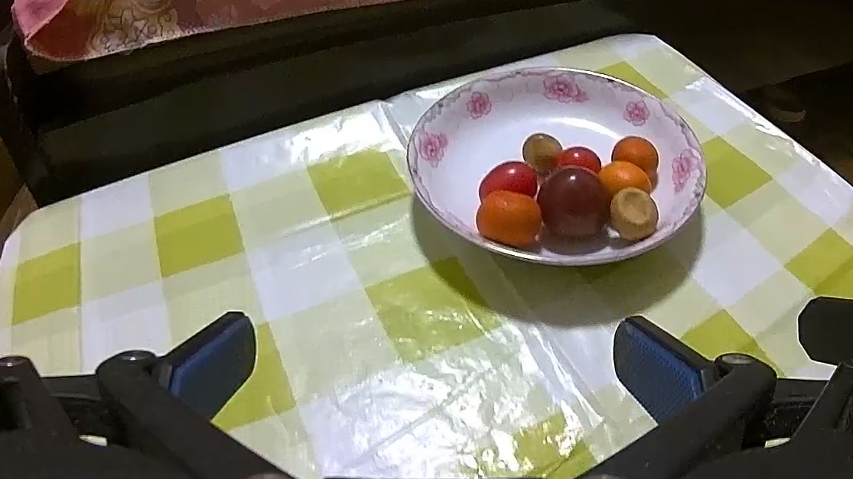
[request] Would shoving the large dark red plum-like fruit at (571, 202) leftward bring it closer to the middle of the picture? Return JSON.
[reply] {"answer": "yes"}
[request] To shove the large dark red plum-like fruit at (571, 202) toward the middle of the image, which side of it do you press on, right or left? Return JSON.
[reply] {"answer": "right"}
